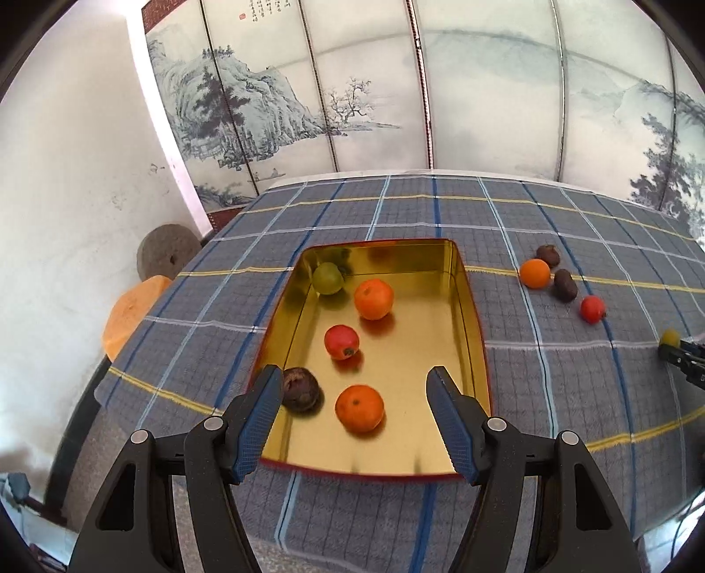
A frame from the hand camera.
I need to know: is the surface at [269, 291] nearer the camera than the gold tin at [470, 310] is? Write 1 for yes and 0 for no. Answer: 0
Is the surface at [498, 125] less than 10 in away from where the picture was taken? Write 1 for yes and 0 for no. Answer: 0
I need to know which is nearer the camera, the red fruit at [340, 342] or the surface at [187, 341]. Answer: red fruit at [340, 342]
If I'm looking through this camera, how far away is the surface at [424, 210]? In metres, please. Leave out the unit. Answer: 0.435
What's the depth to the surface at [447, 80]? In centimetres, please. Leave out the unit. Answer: 62.5
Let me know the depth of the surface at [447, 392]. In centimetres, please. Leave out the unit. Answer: 9.0
